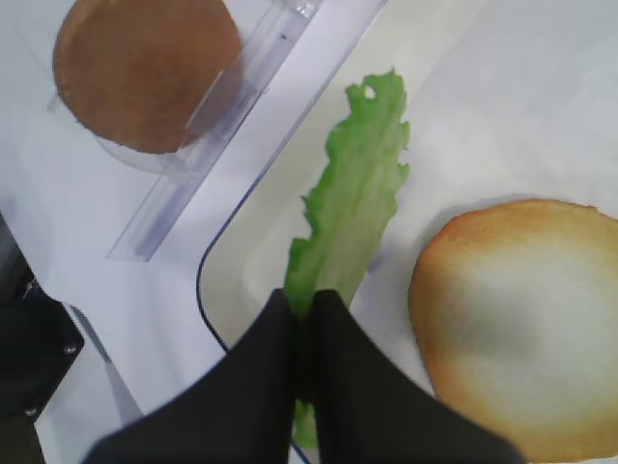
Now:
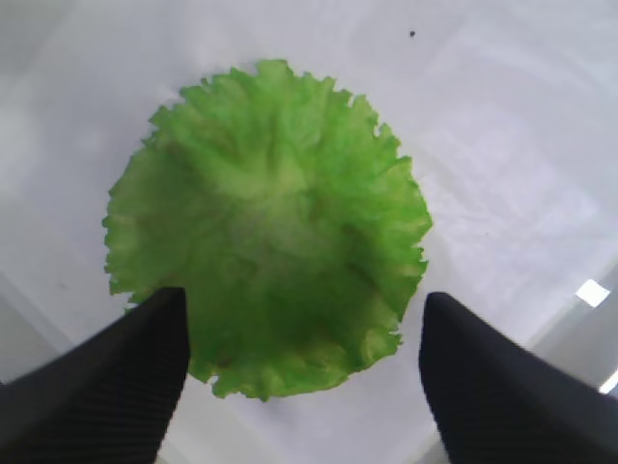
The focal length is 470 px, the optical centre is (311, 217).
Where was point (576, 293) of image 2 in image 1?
out of view
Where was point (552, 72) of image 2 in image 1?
out of view
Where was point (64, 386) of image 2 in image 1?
on the gripper
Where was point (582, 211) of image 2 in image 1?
out of view
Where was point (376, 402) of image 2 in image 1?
out of view
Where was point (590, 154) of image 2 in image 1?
out of view
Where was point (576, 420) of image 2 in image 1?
on the gripper
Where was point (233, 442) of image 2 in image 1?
out of view
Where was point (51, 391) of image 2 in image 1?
on the gripper
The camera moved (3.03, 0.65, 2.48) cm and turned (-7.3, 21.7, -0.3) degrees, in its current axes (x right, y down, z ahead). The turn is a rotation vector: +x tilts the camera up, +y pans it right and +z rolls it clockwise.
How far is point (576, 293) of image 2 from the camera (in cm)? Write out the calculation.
Same point in image 1: out of view, so can't triangulate
Estimated depth ≈ 17.1 cm
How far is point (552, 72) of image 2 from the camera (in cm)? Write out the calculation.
Same point in image 1: out of view, so can't triangulate
Estimated depth ≈ 16.8 cm
